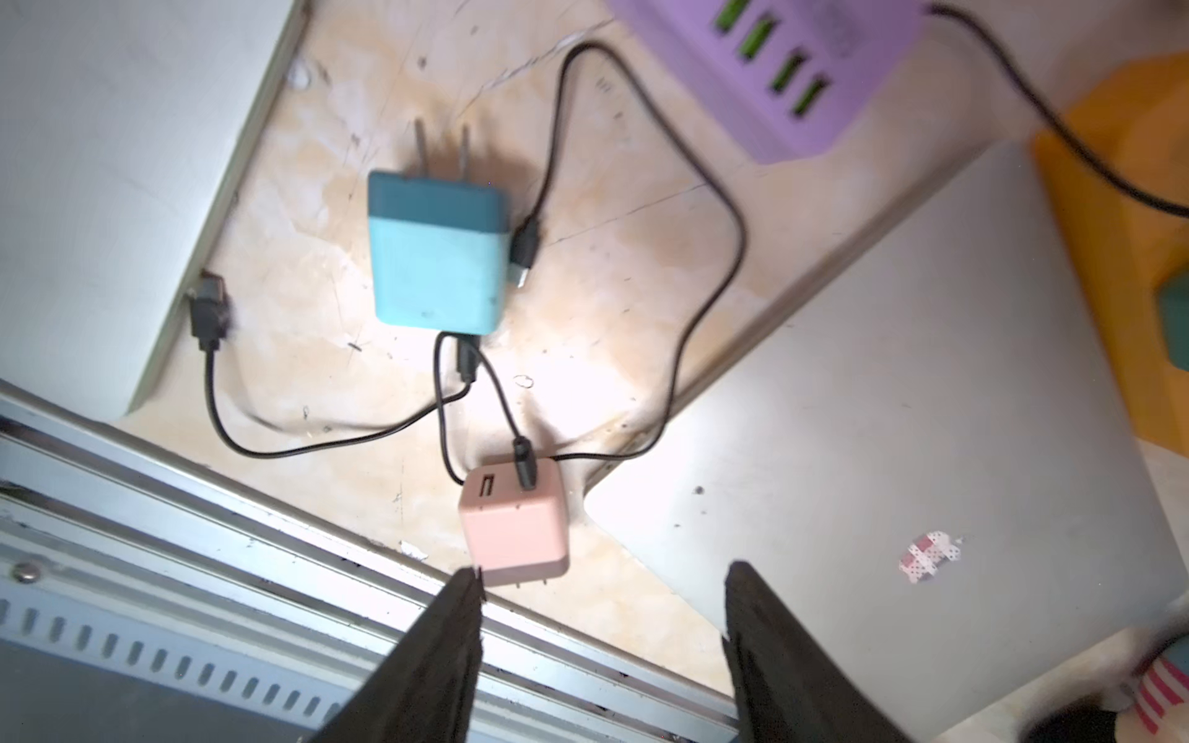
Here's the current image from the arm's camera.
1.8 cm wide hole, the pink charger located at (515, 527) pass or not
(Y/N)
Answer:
N
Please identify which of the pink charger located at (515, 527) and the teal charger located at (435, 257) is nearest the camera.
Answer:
the teal charger
